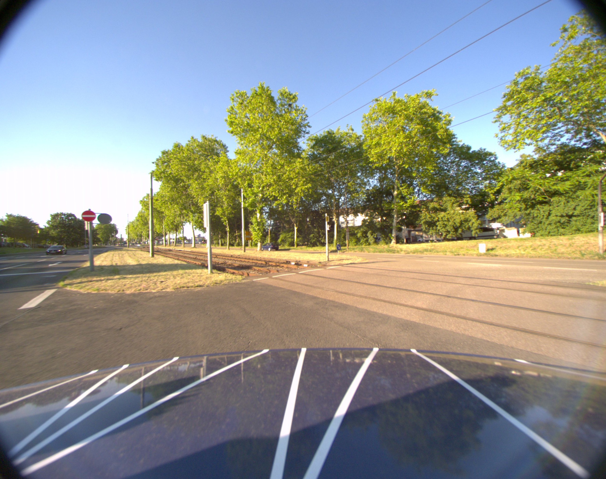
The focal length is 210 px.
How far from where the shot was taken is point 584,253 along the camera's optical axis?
15275 mm

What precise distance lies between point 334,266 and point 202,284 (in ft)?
25.8

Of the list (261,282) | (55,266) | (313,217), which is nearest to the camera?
(261,282)

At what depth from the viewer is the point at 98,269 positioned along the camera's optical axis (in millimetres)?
12706

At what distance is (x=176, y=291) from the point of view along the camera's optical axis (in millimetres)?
7092

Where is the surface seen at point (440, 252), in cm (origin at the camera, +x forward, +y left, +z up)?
(2130, -1359, -106)

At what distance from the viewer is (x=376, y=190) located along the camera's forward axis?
134 ft

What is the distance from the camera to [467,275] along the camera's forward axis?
29.2 ft

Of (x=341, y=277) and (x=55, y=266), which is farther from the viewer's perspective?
(x=55, y=266)

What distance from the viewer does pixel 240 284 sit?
26.9ft

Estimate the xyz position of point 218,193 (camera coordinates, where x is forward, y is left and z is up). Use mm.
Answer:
(30689, 12322, 6993)

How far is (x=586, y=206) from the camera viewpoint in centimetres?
1837

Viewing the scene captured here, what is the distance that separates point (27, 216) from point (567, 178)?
4248 inches

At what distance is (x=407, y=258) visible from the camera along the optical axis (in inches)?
754

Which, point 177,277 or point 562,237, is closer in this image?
point 177,277

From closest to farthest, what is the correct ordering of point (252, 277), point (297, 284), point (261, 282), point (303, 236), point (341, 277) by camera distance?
point (297, 284) → point (261, 282) → point (341, 277) → point (252, 277) → point (303, 236)

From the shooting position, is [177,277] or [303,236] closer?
[177,277]

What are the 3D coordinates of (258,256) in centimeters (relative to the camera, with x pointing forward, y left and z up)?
(2126, 452, -148)

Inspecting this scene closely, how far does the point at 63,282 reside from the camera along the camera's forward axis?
9.30 m

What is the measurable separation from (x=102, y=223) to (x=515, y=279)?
19.3m

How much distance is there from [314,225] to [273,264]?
40.3 meters

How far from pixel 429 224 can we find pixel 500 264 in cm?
1578

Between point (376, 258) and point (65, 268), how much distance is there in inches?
942
